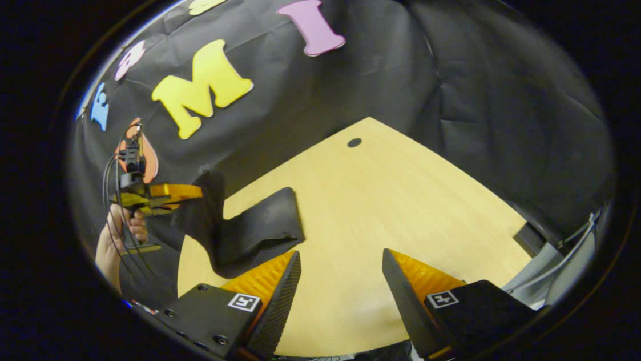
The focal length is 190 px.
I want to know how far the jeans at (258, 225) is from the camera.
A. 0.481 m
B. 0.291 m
A. 0.481 m

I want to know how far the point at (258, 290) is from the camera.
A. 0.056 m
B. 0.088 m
B. 0.088 m

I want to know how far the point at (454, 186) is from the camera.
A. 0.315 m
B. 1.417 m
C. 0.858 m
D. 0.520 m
A. 0.315 m

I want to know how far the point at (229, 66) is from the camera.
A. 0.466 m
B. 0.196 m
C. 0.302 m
A. 0.466 m

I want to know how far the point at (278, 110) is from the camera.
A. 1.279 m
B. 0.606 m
B. 0.606 m

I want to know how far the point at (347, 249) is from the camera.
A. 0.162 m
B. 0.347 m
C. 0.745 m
B. 0.347 m

